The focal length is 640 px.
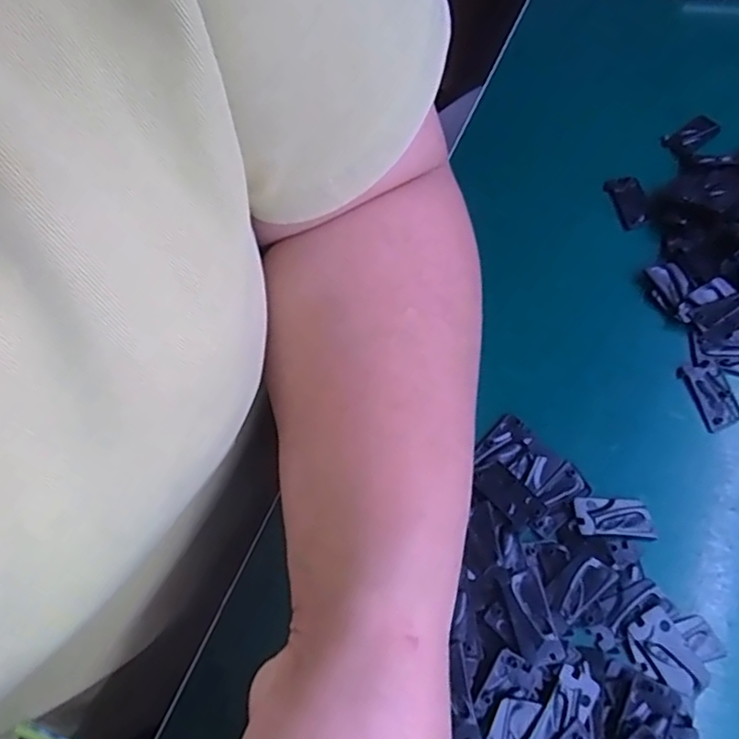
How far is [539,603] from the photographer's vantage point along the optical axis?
253 millimetres

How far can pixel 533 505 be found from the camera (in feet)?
0.889

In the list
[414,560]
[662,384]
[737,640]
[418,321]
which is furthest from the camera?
[662,384]

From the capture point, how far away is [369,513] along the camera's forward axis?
0.604ft

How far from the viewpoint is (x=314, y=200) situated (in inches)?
9.30

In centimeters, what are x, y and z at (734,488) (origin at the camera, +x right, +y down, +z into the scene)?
(16.0, 5.2, 28.1)

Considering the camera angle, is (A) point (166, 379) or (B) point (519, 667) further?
(B) point (519, 667)

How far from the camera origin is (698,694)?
9.61 inches

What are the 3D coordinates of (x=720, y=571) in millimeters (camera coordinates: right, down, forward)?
(145, 83, 267)

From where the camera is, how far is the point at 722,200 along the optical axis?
331mm

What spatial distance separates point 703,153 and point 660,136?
0.026m

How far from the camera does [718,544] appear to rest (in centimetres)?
27.1

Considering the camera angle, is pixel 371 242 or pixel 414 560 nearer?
pixel 414 560

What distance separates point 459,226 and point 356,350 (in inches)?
3.23

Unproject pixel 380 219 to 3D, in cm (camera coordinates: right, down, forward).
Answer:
(0.4, -5.8, 24.4)

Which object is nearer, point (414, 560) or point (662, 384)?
point (414, 560)

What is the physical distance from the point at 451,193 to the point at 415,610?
6.88 inches

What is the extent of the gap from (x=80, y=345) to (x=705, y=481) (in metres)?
0.258

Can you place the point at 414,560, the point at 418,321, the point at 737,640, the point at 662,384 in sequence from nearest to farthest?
the point at 414,560 < the point at 418,321 < the point at 737,640 < the point at 662,384

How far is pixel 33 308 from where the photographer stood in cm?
15.5

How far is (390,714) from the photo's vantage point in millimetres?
157

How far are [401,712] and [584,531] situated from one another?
0.138 meters

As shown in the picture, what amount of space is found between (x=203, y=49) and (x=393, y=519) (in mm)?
133
